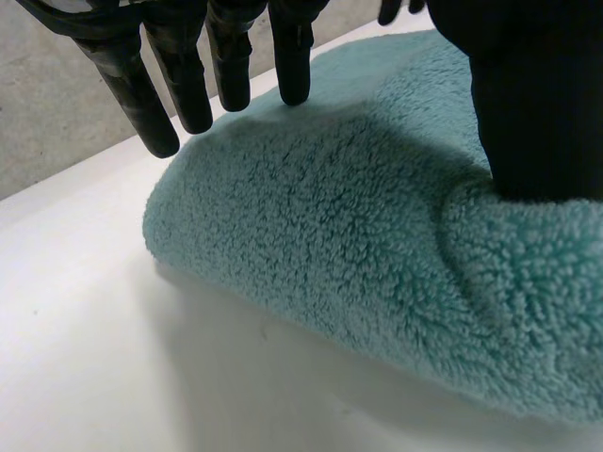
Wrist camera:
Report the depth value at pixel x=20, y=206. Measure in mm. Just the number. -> 460
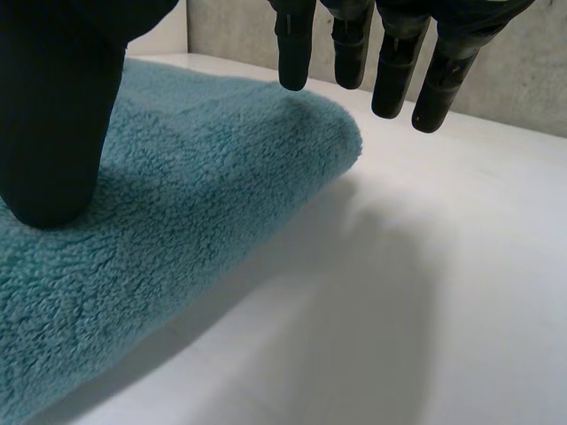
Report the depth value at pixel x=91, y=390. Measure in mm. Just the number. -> 134
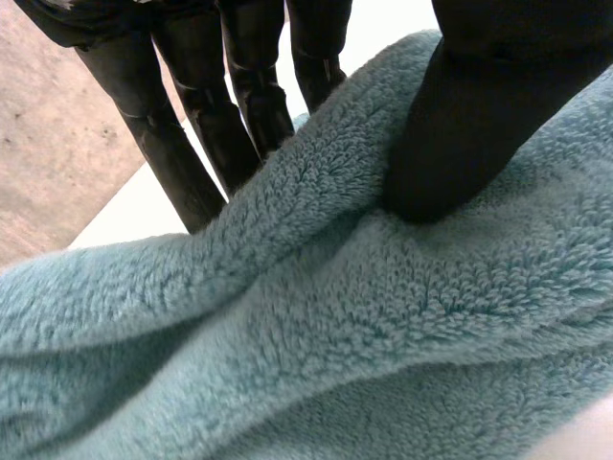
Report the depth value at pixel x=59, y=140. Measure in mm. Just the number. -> 569
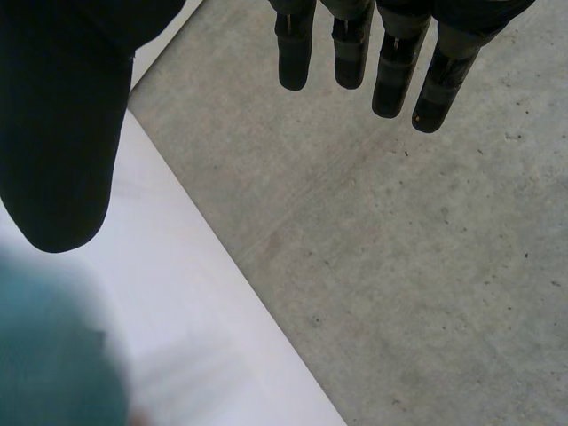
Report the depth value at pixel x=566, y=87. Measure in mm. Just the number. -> 568
